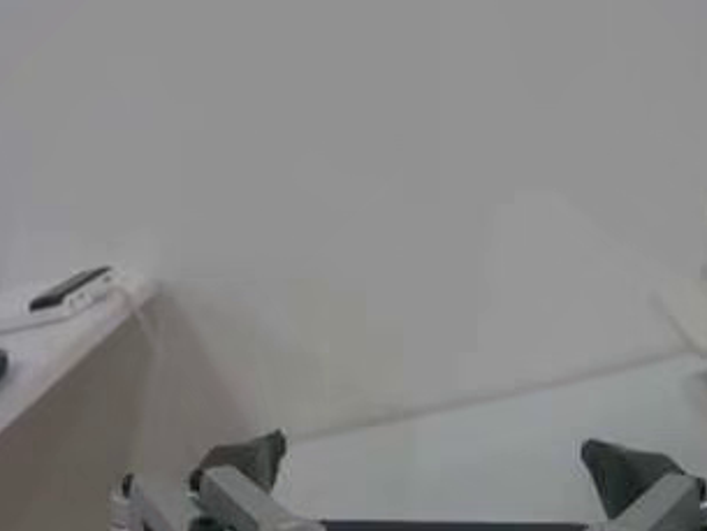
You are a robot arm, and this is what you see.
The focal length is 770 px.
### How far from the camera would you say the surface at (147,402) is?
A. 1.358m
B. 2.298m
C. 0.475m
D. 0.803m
D.

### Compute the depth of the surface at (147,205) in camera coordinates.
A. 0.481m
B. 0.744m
B.

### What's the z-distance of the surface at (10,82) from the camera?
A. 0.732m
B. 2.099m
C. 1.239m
A.

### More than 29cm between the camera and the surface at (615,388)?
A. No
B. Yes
B.

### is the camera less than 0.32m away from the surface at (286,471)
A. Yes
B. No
B.

